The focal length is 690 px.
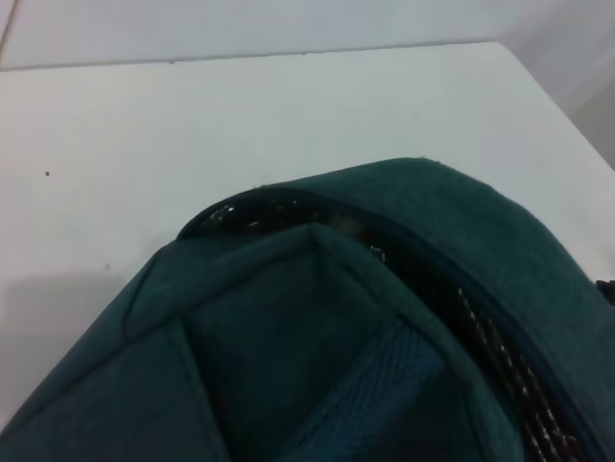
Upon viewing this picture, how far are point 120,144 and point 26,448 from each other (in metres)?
0.195

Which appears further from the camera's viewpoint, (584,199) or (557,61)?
(557,61)

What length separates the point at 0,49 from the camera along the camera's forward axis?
355 mm

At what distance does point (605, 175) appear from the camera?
761mm

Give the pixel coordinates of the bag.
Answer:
(312,384)

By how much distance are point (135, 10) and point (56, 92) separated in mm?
63

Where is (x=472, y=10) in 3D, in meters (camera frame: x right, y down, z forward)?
(0.159, -0.212, 0.673)

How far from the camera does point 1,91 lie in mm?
360

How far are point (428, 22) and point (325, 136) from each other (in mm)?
206

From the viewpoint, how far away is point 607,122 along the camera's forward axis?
1532 millimetres

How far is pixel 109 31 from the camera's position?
0.390m

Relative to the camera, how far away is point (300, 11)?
0.488 metres

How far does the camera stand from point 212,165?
1.377 ft

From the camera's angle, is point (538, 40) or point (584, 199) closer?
point (584, 199)

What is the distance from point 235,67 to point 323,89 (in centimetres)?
8.2

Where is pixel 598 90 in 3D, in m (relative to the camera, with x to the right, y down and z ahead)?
(0.614, -0.298, 1.484)

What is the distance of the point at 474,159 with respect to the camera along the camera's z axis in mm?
615
